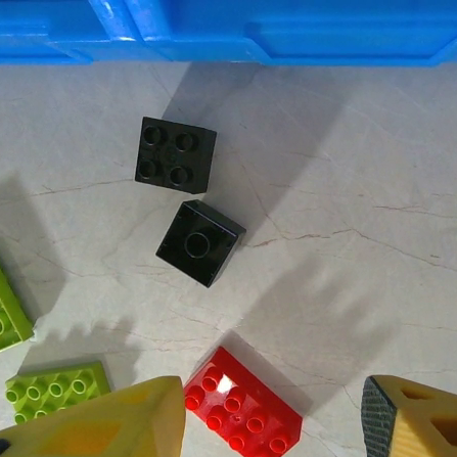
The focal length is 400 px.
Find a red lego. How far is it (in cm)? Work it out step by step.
Position in the image: (243, 409)
Opposite edges: (197, 371), (287, 451)
Apparent size = sqrt((287 - 197)**2 + (451 - 371)**2) = 120 px
Physical size ~ 6.3 cm
Distance = focal length * physical size / apparent size = 400 * 6.3 / 120 = 21.0 cm
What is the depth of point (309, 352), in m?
0.221
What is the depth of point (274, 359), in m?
0.225
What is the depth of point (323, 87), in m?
0.194
